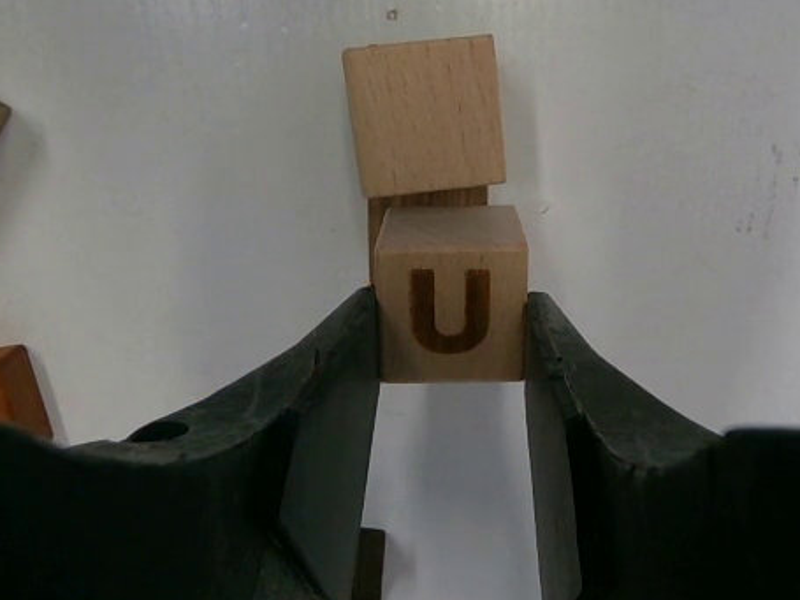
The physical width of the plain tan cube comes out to 1 inch.
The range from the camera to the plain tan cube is 5 inches.
